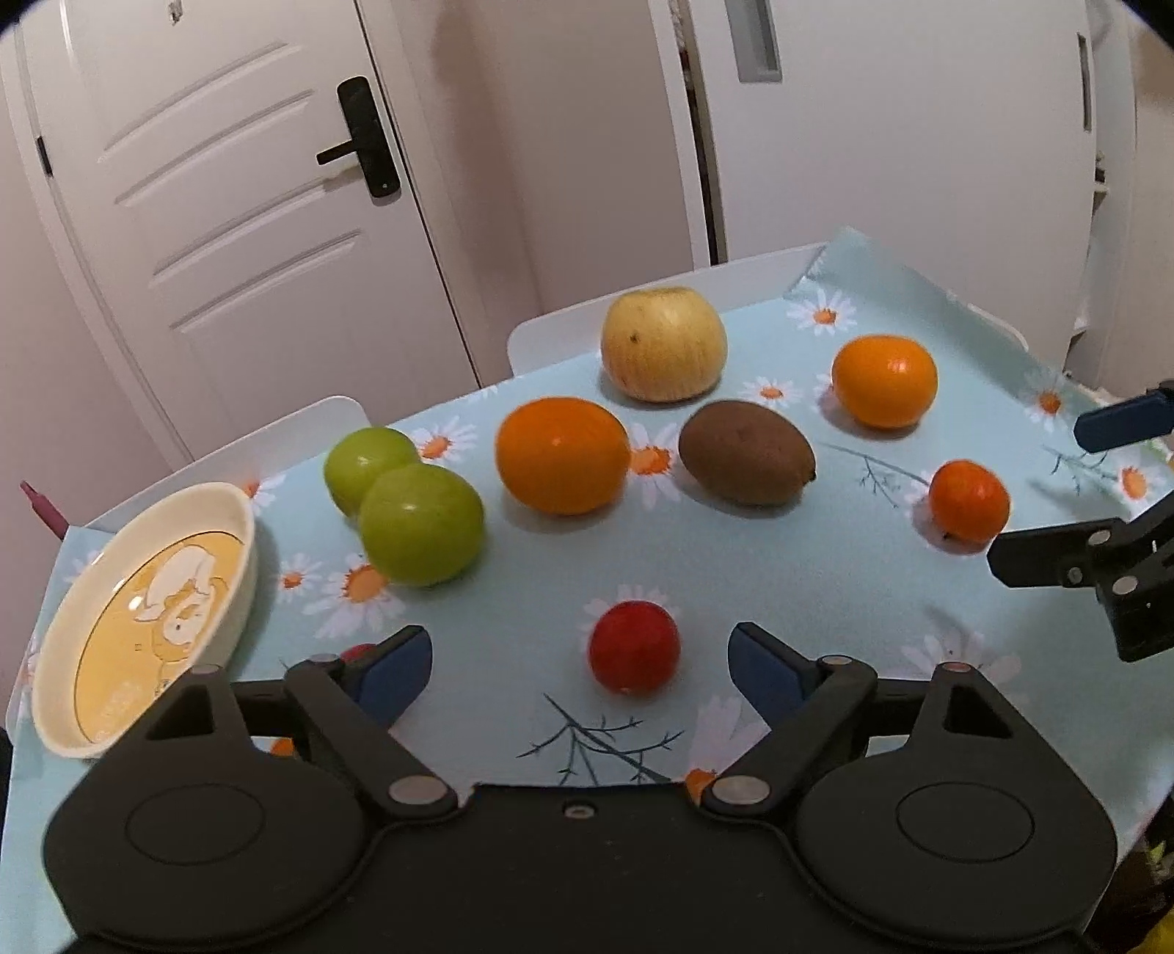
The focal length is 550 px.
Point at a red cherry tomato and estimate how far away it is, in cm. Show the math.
Location: (634, 646)
Edges: (628, 695), (639, 600)
Size in the image = sqrt((639 - 628)^2 + (695 - 600)^2) = 96 px
Actual size ≈ 3.2 cm
Distance from the camera = focal length * actual size / size in the image = 550 * 3.2 / 96 = 18.3 cm
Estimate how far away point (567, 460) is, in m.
0.231
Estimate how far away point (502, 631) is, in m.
0.217
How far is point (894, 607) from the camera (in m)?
0.185
